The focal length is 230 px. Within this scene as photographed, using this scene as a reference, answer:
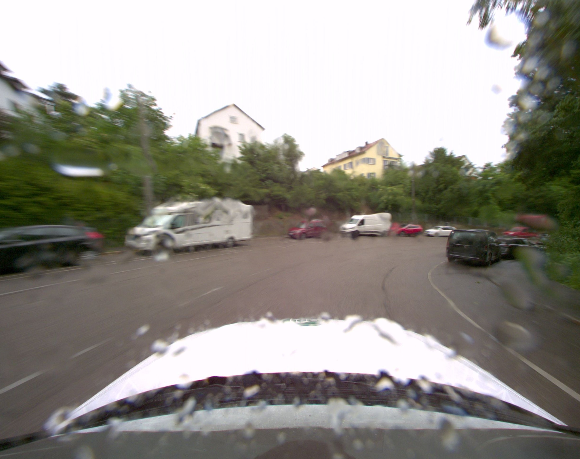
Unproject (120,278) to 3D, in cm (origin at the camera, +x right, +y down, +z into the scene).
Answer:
(-485, 139, 682)

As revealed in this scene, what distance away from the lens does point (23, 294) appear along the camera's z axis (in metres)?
5.26

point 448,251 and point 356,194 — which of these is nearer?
point 448,251

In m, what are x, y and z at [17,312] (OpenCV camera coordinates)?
(-4.75, 1.44, 4.21)

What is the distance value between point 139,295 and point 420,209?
4009cm

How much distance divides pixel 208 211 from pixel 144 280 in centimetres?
727

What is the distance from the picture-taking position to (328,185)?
33.2 metres

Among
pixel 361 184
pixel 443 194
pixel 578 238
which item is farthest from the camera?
pixel 361 184

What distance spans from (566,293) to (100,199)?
64.5 feet

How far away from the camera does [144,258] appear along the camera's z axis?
1038 centimetres

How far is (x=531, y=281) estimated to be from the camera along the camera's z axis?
7317 mm

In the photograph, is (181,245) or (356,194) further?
(356,194)

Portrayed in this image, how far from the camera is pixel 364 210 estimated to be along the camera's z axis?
3522 cm

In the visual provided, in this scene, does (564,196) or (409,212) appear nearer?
(564,196)

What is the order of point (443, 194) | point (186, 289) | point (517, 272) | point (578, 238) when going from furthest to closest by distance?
point (443, 194)
point (578, 238)
point (517, 272)
point (186, 289)

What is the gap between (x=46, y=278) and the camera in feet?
21.9

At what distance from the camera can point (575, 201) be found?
11.0 m

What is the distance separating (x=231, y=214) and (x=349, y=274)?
9.38 meters

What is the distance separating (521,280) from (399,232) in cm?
2174

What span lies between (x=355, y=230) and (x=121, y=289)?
77.5ft

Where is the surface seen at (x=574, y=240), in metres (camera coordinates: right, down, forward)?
(12.66, 0.49, 9.74)

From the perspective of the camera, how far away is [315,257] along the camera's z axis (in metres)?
11.7

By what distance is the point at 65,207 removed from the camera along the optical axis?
11.8m
